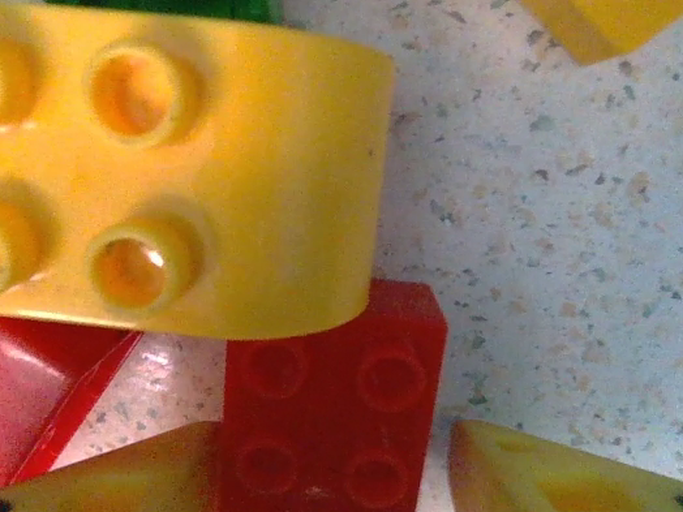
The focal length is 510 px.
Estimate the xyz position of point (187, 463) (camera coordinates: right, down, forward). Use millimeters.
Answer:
(-22, 30, 73)

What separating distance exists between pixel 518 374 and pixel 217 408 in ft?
0.187

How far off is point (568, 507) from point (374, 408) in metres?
0.031

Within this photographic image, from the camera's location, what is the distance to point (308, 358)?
0.237 ft

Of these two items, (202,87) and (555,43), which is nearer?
(202,87)

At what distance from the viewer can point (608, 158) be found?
3.34 inches

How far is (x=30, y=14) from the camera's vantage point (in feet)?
0.150

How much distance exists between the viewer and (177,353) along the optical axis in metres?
0.095

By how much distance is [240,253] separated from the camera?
0.165ft

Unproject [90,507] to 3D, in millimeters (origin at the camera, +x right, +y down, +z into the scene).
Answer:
(-35, 35, 69)

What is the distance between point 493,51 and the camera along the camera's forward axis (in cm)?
8.1

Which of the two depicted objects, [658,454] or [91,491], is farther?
[658,454]

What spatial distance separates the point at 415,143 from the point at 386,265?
2.1cm

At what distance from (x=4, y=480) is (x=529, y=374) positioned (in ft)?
0.284

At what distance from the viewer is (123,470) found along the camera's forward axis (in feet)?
0.231

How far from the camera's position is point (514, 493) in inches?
2.56

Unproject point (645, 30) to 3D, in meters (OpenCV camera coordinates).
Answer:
(0.039, -0.029, 0.067)

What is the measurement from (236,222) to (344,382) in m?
0.034

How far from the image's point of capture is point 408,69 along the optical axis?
0.082 metres

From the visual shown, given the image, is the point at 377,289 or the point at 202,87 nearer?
the point at 202,87

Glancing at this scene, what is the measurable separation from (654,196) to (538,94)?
1.04 inches

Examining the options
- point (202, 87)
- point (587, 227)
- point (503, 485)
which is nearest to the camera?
point (202, 87)

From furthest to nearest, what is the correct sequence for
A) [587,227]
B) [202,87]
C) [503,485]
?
[587,227], [503,485], [202,87]
